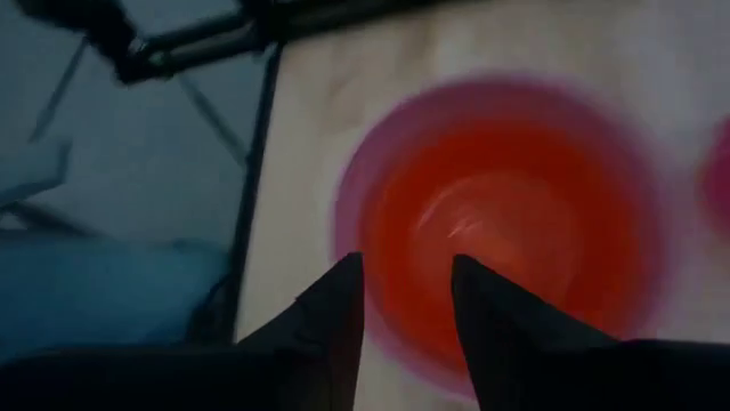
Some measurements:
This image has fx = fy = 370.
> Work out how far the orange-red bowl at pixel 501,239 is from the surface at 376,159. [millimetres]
87
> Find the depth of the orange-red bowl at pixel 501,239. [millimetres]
216
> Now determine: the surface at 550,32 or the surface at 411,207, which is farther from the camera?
surface at 550,32
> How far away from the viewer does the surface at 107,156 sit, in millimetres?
1618
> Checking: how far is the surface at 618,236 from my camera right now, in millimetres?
179
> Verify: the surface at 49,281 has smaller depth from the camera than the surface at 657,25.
no
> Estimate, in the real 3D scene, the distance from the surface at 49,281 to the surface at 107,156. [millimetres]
1338
